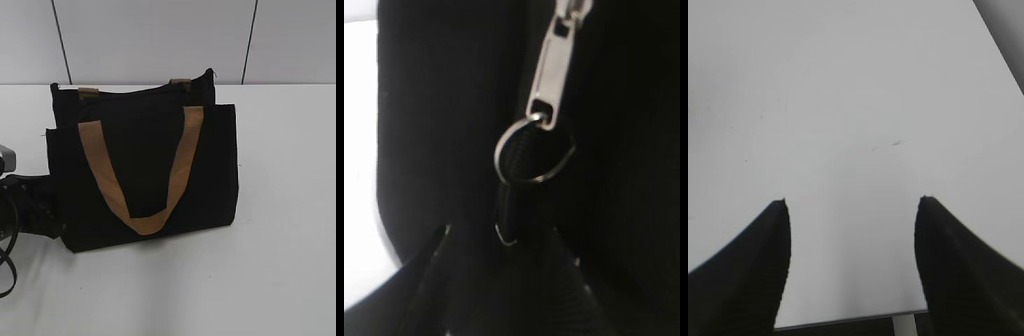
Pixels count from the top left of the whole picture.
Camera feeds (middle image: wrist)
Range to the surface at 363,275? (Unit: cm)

Somewhere near 18.1 centimeters.

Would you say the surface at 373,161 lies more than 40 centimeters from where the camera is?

Nope

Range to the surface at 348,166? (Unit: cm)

Roughly 23.2 centimeters from the viewpoint.

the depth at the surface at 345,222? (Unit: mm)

The camera is 202 millimeters from the surface at 345,222.

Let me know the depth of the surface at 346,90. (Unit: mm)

Its depth is about 293 millimeters.

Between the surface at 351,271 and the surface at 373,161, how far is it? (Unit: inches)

Around 3.3 inches, point to point.

